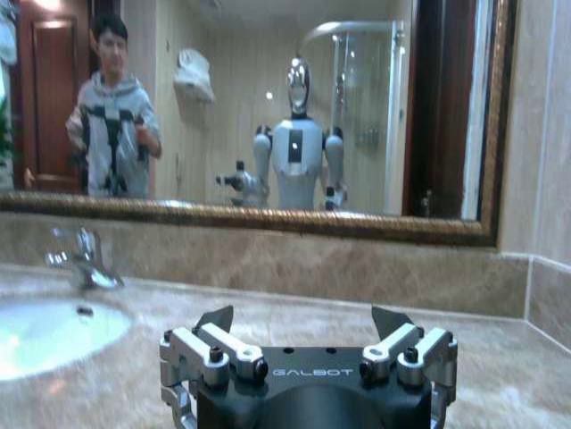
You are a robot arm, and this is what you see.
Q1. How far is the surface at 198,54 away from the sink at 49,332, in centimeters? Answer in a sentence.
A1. The surface at 198,54 and the sink at 49,332 sit about 219.7 cm from each other.

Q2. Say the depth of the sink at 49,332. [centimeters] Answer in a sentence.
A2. The z-distance from the camera to the sink at 49,332 is 57.4 cm.

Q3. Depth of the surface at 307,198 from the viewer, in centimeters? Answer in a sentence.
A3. The surface at 307,198 is at a depth of 154.5 cm.

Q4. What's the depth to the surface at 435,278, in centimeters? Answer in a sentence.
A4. The depth of the surface at 435,278 is 73.3 cm.

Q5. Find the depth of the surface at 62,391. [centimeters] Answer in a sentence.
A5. The range from the camera to the surface at 62,391 is 42.1 cm.

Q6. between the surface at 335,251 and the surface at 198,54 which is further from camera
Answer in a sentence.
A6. Between the surface at 198,54 and the surface at 335,251, the one that lies farther from the camera is the surface at 198,54.

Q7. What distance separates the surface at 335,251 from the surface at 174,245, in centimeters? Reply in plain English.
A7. Straight-line distance, the surface at 335,251 to the surface at 174,245: 44.8 cm.

